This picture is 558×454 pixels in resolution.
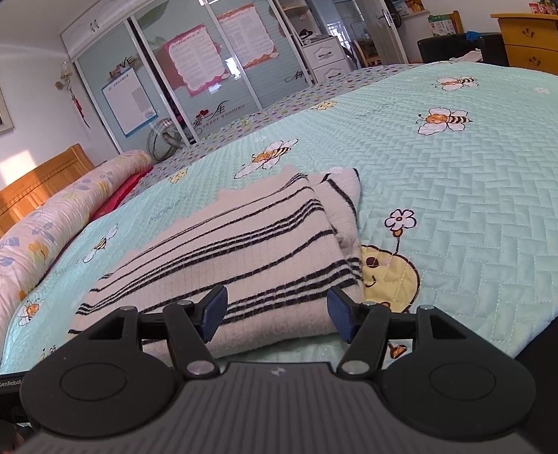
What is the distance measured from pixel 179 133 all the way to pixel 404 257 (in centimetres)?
255.2

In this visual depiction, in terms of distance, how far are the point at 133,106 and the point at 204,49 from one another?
2.891 feet

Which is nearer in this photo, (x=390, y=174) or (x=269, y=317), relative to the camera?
(x=269, y=317)

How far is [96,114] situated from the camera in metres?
2.025

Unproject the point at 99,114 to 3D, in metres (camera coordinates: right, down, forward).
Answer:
(-1.834, -1.156, 2.051)

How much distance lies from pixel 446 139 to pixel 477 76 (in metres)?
0.482

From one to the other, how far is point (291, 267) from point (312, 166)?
0.261m

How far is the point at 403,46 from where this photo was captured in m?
2.051

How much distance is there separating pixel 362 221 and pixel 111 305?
0.307 meters

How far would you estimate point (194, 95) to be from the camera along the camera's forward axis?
215.3cm

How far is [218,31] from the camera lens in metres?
1.878

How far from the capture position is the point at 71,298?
45.4 cm

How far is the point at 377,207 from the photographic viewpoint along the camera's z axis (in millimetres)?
257

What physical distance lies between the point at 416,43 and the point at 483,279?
281.5 centimetres

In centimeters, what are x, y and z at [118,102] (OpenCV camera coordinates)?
(-160.1, -124.0, 204.8)

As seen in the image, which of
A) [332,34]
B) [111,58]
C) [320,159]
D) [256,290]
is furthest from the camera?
[332,34]

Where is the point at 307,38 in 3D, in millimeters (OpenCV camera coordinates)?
(266, -1789, 2019)

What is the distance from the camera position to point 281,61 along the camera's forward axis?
2.102 m

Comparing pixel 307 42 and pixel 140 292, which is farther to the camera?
pixel 307 42

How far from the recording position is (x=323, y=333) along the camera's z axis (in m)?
0.163

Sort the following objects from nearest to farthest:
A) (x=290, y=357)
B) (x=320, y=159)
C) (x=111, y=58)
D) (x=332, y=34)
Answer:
(x=290, y=357) < (x=320, y=159) < (x=111, y=58) < (x=332, y=34)

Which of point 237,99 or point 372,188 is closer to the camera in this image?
point 372,188

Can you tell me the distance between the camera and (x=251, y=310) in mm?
183
